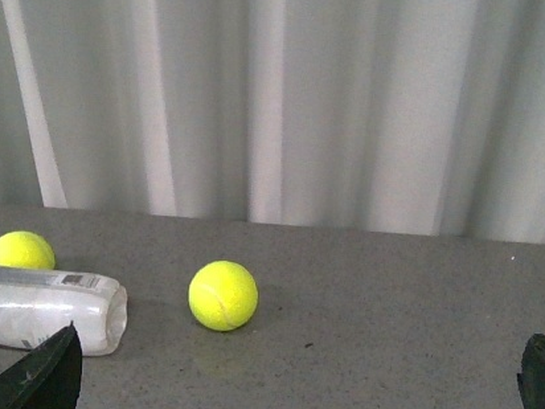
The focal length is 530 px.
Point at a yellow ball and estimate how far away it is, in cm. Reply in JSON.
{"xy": [224, 290], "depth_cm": 50.4}
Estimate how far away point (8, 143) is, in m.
0.74
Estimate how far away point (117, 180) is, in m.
0.76
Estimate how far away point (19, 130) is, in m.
0.72
